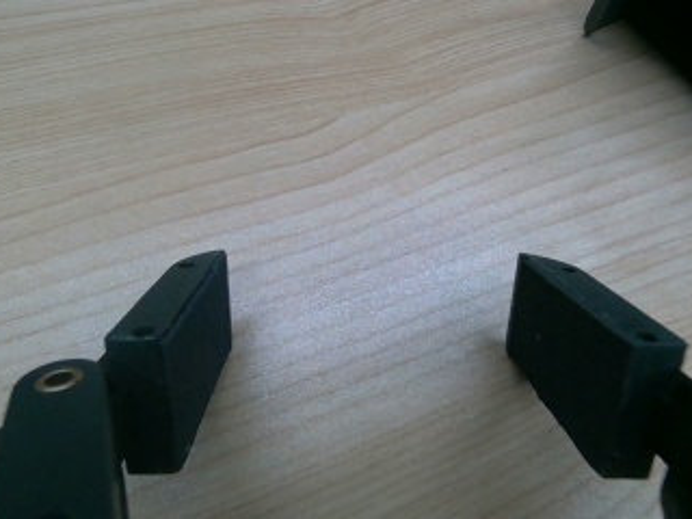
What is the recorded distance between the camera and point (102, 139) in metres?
0.141

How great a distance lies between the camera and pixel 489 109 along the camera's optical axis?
0.508 feet

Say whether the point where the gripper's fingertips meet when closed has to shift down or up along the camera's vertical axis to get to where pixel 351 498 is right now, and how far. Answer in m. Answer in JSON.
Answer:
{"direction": "down", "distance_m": 0.043}

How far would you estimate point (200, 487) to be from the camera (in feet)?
0.322

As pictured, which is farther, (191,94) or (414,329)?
(191,94)

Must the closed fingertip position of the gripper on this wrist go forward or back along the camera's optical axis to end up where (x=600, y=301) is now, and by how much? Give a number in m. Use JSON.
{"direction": "back", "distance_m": 0.038}

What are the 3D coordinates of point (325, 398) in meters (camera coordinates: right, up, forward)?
(-0.005, -0.032, 0.109)

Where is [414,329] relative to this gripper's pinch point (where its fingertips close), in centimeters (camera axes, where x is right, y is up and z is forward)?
(1.2, -1.0, 0.4)

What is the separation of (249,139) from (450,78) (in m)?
0.072

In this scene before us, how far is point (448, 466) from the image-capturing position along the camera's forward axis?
103 millimetres

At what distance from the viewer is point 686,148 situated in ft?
0.499

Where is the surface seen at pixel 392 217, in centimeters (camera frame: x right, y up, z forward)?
(1.3, 1.2, 13.3)

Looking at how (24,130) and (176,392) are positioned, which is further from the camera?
(24,130)

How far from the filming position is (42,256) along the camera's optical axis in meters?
0.122

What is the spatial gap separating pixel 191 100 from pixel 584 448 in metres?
0.142

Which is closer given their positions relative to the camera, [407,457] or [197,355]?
[197,355]

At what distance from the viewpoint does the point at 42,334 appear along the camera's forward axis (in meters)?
0.112

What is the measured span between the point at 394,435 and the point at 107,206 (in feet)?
0.324

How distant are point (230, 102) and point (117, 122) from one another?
0.036m

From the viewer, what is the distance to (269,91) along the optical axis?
0.154 m

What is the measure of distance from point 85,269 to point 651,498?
0.457 feet

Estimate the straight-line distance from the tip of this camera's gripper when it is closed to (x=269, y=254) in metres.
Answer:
0.030

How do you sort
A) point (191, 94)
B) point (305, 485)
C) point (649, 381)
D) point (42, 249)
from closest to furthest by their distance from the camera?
point (649, 381) < point (305, 485) < point (42, 249) < point (191, 94)

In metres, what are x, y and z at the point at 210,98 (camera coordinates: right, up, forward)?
(-0.044, 0.053, 0.151)

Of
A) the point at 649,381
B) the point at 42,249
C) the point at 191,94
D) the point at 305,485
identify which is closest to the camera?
the point at 649,381

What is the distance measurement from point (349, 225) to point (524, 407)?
63 millimetres

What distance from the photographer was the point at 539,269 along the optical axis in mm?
88
